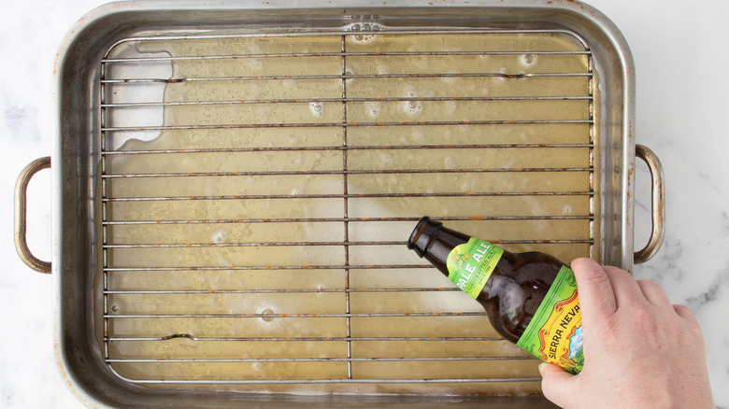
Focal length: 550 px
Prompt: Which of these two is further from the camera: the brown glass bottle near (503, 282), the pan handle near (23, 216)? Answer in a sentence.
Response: Checking the brown glass bottle near (503, 282) against the pan handle near (23, 216), the farther from the camera turns out to be the pan handle.

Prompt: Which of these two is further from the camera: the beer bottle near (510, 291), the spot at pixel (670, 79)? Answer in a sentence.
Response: Checking the beer bottle near (510, 291) against the spot at pixel (670, 79), the farther from the camera turns out to be the spot at pixel (670, 79).

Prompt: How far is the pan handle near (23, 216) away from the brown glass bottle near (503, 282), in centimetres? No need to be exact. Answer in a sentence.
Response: Between the pan handle near (23, 216) and the brown glass bottle near (503, 282), the distance is 38 cm.

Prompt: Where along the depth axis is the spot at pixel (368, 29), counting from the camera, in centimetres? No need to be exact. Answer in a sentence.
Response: The spot at pixel (368, 29) has a depth from the camera of 47 cm.

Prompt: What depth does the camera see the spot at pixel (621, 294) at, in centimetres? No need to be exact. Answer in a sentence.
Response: The z-distance from the camera to the spot at pixel (621, 294) is 39 cm.

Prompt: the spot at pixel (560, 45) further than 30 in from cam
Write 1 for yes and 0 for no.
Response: 0

